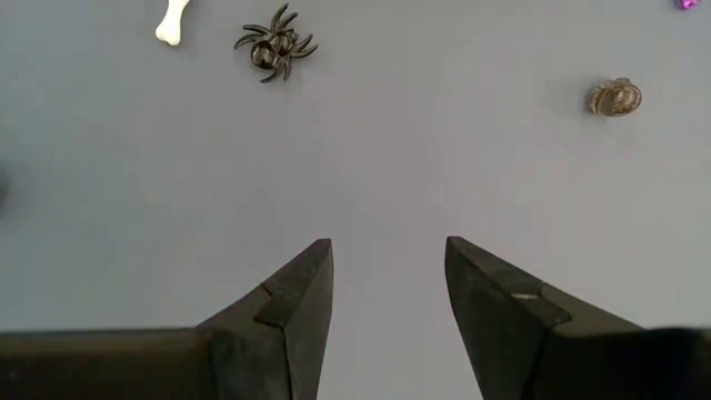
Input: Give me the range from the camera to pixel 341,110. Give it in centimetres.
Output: About 16.8 cm
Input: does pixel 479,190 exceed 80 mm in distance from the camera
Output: Yes
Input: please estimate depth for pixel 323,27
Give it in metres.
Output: About 0.163 m
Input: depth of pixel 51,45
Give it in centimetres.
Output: About 14.2 cm
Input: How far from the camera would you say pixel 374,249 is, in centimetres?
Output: About 17.9 cm
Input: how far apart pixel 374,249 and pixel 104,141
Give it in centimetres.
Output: About 12.7 cm
